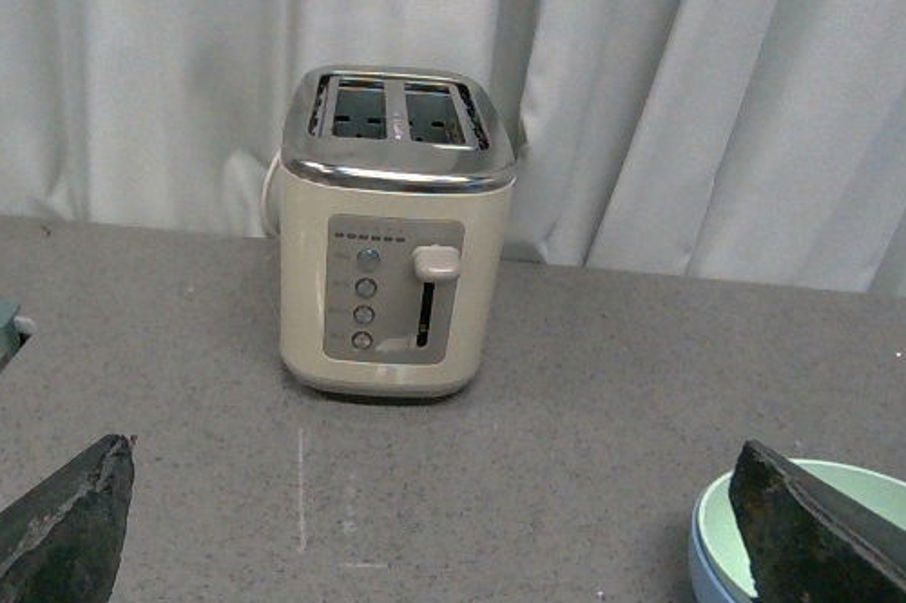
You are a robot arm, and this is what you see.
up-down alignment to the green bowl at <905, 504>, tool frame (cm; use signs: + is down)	21
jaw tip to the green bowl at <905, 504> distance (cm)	42
